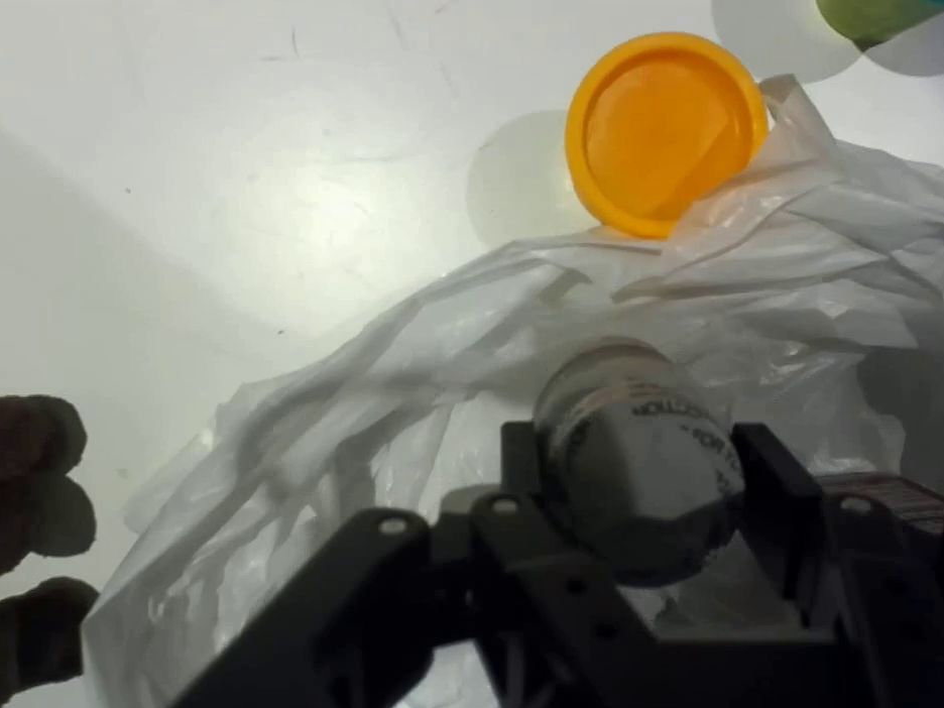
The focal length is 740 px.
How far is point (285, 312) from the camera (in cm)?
24.7
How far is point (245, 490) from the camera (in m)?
0.208
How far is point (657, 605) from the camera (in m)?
0.235
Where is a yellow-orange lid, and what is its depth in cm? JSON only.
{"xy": [667, 119], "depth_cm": 18.8}
